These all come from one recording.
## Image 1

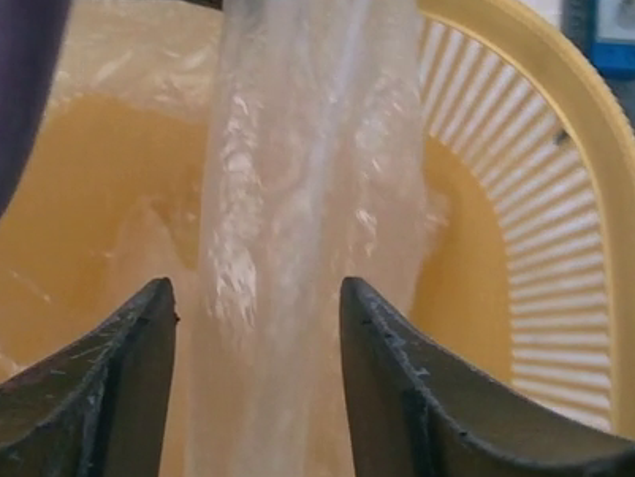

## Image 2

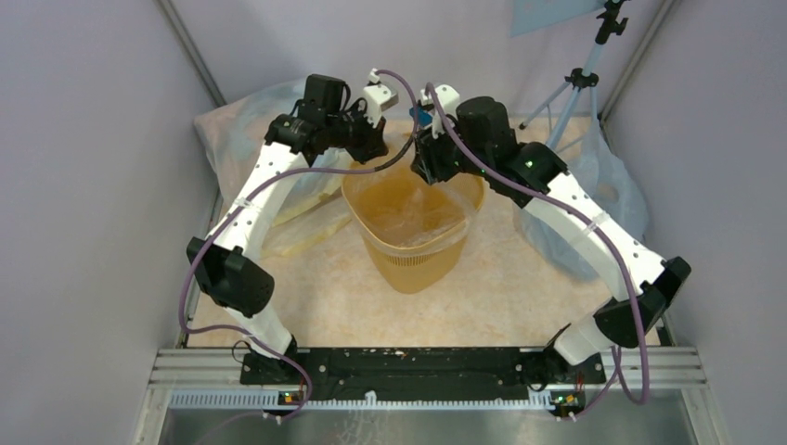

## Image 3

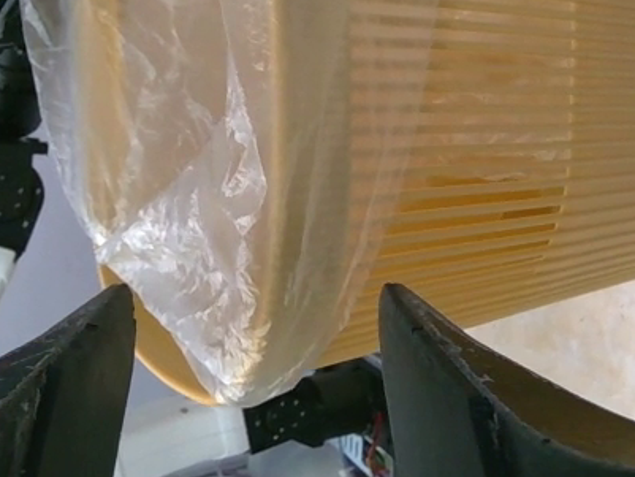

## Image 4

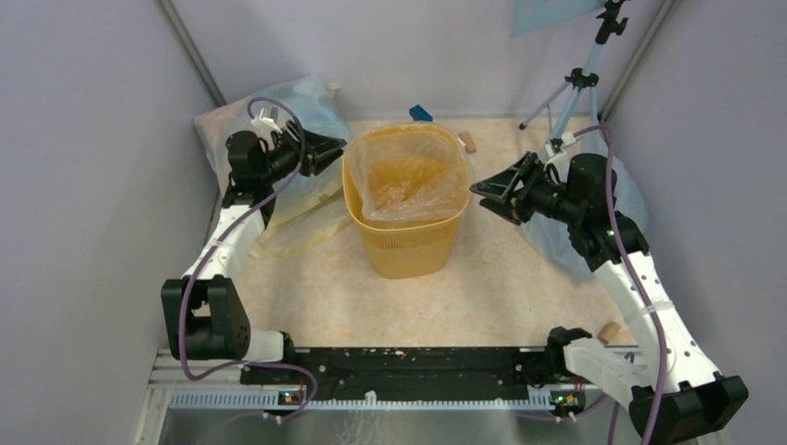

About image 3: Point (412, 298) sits 13.2 cm from the camera.
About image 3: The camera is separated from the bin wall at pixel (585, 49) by 21.8 cm.
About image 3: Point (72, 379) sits 9.7 cm from the camera.
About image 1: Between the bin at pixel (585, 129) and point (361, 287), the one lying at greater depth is the bin at pixel (585, 129).
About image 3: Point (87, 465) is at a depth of 10.7 cm.
